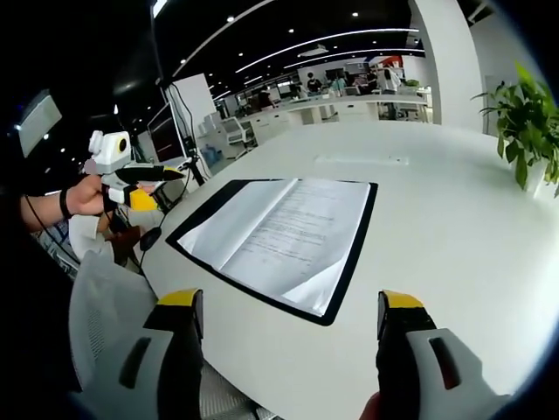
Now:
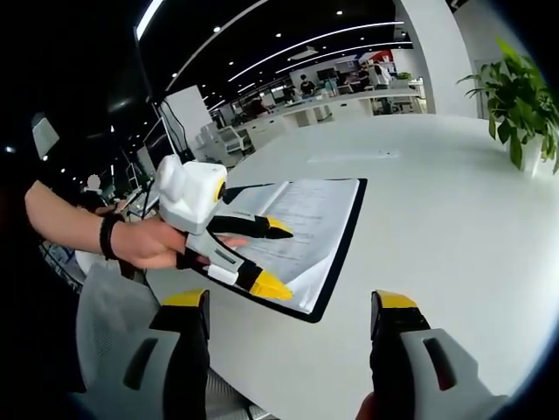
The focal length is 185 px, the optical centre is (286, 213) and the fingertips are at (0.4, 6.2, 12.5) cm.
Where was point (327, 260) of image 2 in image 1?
[339, 263]
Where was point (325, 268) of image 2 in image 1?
[337, 271]
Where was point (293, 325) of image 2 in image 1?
[304, 328]
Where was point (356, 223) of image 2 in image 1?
[368, 227]
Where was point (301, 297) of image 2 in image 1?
[315, 300]
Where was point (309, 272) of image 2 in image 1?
[322, 275]
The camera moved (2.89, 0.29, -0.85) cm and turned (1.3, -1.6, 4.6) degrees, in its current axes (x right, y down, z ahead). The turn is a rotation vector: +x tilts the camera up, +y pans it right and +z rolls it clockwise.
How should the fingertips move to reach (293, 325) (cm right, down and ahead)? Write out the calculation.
In image 1: (304, 328)
Lens distortion: too large to triangulate
Depth by eye: about 19.2 cm
Right of the camera: about 0.8 cm
Down from the camera: about 13.4 cm
Offset = (right, down, depth) - fingertips = (0.8, 13.4, 19.2) - (0.4, 6.2, 12.5) = (0.4, 7.2, 6.7) cm
Would the fingertips close on that exact spot? no
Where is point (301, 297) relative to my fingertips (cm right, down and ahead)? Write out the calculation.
In image 1: (315, 300)
Lens distortion: small
Corrected for the turn = (315, 300) rotated by (-1.3, 1.6, -4.6) degrees = (328, 303)
Disparity in x = 328 - 301 = 27 px
Pixels from centre = 328 - 286 = 42 px
Depth = (focal length * move right - pixels from centre * move ahead) / disparity = (185 * 2.89 - 42 * (-0.85)) / 27 = (534.65 - (-35.7)) / 27 = 570.35 / 27 = 21.1 cm
Right of the camera: about 1.8 cm
Down from the camera: about 10.2 cm
Offset = (right, down, depth) - fingertips = (1.8, 10.2, 21.1) - (0.4, 6.2, 12.5) = (1.4, 4.0, 8.6) cm
Would the fingertips close on that exact spot? no
